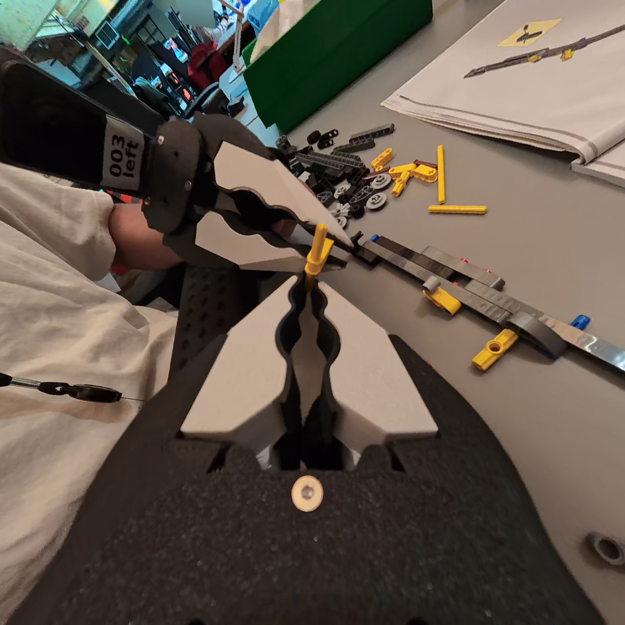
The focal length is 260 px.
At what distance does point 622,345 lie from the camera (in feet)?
0.37

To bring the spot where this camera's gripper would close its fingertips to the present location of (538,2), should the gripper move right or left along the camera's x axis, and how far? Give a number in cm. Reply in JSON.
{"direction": "right", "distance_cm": 23.1}

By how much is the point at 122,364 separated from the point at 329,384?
264 mm

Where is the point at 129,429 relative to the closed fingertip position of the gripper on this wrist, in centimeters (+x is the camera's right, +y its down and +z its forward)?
(-4.5, 4.4, -8.7)

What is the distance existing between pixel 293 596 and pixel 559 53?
1.193ft

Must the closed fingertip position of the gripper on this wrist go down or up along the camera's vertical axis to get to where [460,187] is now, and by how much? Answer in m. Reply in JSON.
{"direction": "up", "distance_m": 0.081}

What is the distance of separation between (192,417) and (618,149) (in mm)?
254

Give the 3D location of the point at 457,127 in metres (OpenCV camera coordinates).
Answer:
(0.129, -0.164, 0.233)

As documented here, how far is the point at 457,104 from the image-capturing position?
9.76 inches

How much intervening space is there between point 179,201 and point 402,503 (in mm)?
194

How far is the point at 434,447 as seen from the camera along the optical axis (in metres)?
0.06

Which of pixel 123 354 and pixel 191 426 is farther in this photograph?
pixel 123 354

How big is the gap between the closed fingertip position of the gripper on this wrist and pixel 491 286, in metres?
0.10

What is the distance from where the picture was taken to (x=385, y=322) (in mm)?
179

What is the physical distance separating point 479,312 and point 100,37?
295.47 inches

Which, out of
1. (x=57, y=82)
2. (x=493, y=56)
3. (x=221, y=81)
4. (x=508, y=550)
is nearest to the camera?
(x=508, y=550)

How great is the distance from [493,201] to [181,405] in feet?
0.72

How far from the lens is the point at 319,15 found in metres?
0.34

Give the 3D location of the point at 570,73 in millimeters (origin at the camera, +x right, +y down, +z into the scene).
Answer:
(188, -175, 191)

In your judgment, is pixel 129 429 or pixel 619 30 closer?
pixel 129 429

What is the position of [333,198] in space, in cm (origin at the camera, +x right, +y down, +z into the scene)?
(2.2, -12.2, 28.0)

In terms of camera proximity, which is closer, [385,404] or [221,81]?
[385,404]

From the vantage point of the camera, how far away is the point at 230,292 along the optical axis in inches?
10.20

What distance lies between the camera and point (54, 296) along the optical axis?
247 millimetres

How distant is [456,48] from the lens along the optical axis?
0.996ft

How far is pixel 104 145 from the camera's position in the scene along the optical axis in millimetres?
152

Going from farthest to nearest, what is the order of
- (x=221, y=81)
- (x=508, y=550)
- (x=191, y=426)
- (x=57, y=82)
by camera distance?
1. (x=221, y=81)
2. (x=57, y=82)
3. (x=191, y=426)
4. (x=508, y=550)
